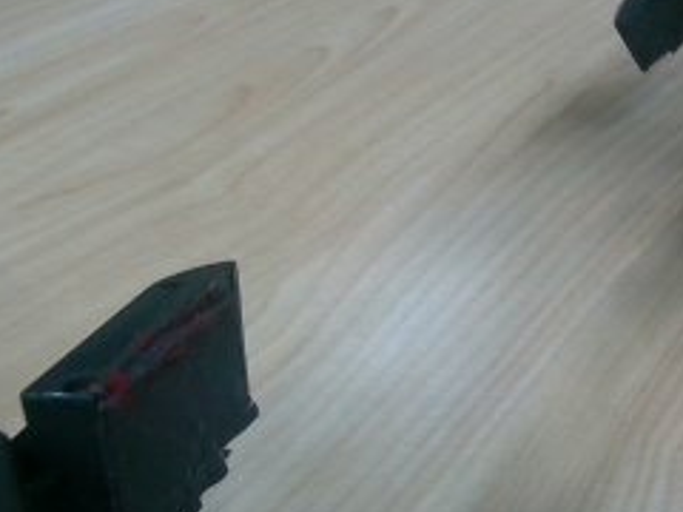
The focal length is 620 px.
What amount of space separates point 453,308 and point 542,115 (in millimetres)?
107

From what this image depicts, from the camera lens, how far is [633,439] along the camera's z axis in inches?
6.05

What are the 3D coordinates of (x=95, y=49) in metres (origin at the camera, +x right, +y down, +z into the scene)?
(-0.109, -0.093, 0.304)

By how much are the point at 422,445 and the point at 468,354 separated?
0.031m

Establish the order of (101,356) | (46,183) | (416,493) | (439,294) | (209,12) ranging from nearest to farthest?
(101,356) < (416,493) < (439,294) < (46,183) < (209,12)

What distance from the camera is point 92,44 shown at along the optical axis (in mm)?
308

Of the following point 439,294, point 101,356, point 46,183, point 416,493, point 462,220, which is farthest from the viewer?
point 46,183

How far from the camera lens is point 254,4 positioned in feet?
1.063

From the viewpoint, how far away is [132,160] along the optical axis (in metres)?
0.249

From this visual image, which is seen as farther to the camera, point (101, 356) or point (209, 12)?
point (209, 12)

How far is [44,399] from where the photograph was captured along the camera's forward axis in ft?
0.216

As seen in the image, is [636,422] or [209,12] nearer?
[636,422]

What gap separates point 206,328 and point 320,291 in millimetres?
114

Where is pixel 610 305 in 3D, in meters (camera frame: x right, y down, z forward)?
(0.084, 0.016, 0.183)

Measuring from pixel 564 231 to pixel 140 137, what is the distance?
6.56 inches

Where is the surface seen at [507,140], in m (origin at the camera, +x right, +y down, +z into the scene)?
(0.066, -0.046, 0.239)

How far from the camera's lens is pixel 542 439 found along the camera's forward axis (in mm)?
157

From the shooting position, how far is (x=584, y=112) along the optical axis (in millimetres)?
248

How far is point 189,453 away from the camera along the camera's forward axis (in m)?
0.079

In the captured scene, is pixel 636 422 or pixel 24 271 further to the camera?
pixel 24 271

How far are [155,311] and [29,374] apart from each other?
4.92 inches

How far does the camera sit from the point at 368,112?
258mm
